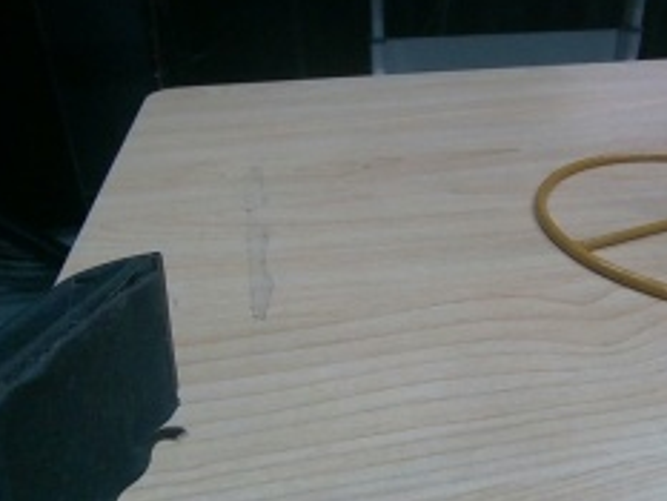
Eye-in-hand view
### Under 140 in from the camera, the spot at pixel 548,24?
Yes.

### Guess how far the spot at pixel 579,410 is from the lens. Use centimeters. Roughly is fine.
18 cm.

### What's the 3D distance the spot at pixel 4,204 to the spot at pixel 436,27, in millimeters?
1203 mm.

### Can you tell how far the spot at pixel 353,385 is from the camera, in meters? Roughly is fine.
0.20 m.

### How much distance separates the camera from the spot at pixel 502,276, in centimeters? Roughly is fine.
25 cm.

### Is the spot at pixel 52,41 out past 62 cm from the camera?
Yes.

